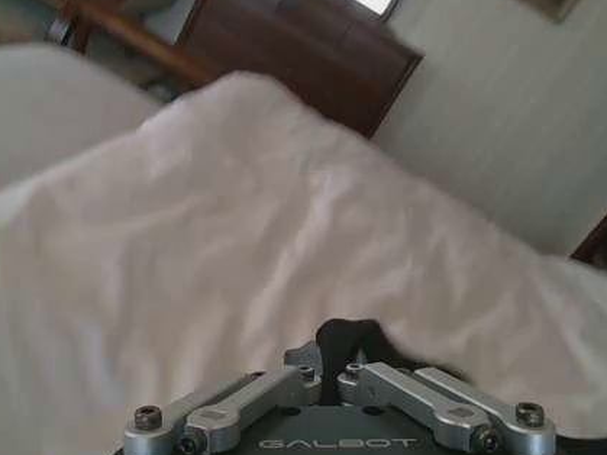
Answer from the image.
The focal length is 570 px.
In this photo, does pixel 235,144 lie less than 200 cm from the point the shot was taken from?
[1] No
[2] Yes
2
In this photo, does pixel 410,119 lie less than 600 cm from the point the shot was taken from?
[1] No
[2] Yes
2
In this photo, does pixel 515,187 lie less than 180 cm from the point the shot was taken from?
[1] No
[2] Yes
1
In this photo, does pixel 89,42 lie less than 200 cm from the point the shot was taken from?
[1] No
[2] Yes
1
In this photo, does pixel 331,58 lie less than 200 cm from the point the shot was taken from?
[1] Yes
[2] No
2
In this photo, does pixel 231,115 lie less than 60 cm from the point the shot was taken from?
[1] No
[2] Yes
1
